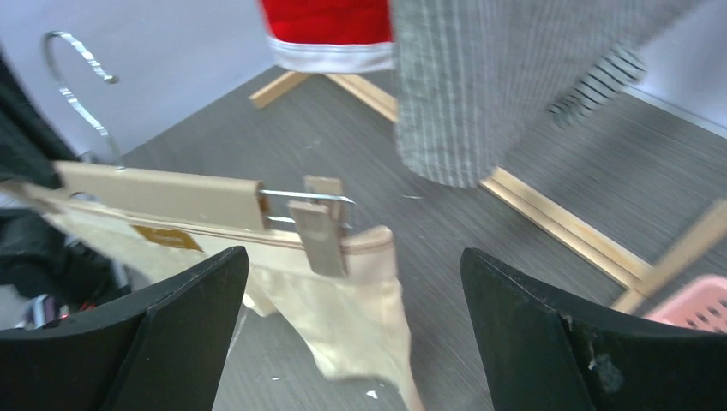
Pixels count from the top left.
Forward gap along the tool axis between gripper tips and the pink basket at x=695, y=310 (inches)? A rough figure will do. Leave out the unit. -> 2
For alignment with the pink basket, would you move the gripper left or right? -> right
